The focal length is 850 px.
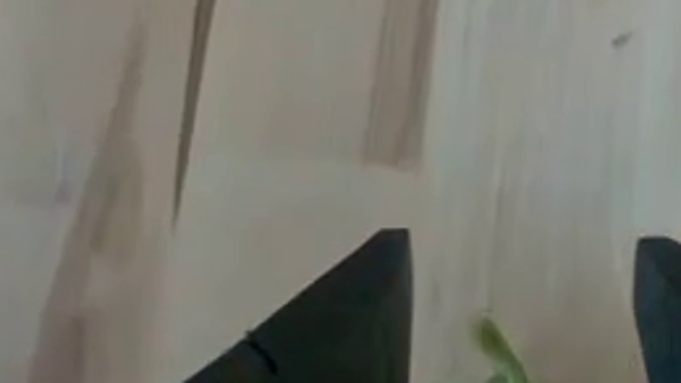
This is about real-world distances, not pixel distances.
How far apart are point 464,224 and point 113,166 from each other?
2.63 inches

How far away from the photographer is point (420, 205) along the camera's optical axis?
150mm

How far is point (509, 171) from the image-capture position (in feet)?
0.482

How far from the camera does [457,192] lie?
0.487ft

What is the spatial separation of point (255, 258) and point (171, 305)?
0.017m

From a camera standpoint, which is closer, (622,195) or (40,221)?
(622,195)

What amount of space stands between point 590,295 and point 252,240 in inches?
2.37

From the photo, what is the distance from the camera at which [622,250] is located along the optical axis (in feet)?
0.460

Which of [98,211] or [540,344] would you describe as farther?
[98,211]

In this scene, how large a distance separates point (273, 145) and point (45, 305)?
0.166ft

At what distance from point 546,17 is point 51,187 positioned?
98mm

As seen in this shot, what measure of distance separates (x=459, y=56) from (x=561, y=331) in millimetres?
52

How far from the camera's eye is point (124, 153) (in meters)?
0.165

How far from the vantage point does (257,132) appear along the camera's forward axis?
15.9cm

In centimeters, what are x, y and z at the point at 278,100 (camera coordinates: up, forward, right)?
(1.7, 15.9, -1.1)

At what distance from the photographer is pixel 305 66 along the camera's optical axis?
15.9 cm

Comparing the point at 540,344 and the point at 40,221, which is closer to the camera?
the point at 540,344

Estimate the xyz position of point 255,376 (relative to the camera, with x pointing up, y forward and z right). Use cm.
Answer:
(-1.5, 7.1, -0.6)

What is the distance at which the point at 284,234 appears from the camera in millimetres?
155

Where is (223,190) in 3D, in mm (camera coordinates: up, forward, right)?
(1, 159, -21)

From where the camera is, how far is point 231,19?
164 mm
